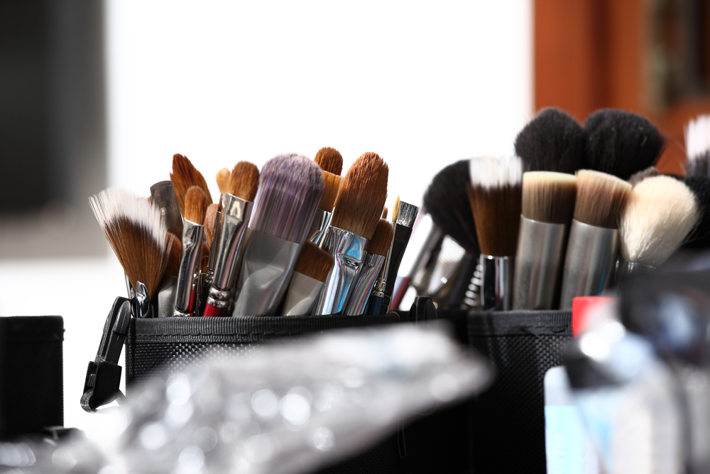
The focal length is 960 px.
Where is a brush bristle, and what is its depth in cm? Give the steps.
Position in the image: (134, 234)
Edges: (107, 189), (158, 283)
Size in the image = √((158 − 107)² + (283 − 189)²) = 107 px
Real size ≈ 4.1 cm
Distance = focal length × real size / size in the image = 960 × 4.1 / 107 = 36.8 cm
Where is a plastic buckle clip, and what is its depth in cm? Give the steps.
Position in the image: (108, 359)
Edges: (94, 411), (123, 298)
Size in the image = √((123 − 94)² + (411 − 298)²) = 117 px
Real size ≈ 4.5 cm
Distance = focal length × real size / size in the image = 960 × 4.5 / 117 = 36.9 cm
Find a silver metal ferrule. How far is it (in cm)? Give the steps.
Position in the image: (230, 248)
Edges: (217, 306), (238, 198)
Size in the image = √((238 − 217)² + (306 − 198)²) = 110 px
Real size ≈ 4.2 cm
Distance = focal length × real size / size in the image = 960 × 4.2 / 110 = 36.7 cm
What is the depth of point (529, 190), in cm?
40.8
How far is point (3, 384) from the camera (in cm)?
32.8
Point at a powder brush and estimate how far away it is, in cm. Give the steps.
Position in the image: (277, 231)
Edges: (252, 315), (300, 155)
Size in the image = √((300 − 252)² + (315 − 155)²) = 167 px
Real size ≈ 6.2 cm
Distance = focal length × real size / size in the image = 960 × 6.2 / 167 = 35.6 cm
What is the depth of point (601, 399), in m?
0.269
